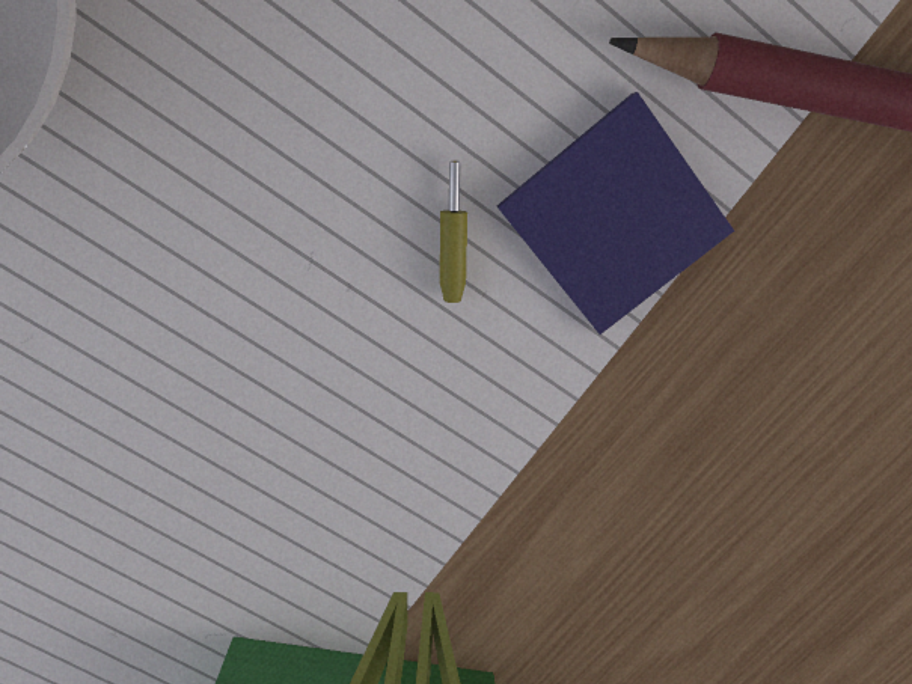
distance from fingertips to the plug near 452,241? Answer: The gap is 15.3 cm.
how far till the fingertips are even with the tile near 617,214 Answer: 15.0 cm.
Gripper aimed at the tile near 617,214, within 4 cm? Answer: no
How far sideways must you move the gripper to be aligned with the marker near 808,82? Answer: Close to 12.4 cm to the right.
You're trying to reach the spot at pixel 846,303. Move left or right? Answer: I'd say right.
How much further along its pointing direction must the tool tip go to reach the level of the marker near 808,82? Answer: Roughly 14.1 cm.
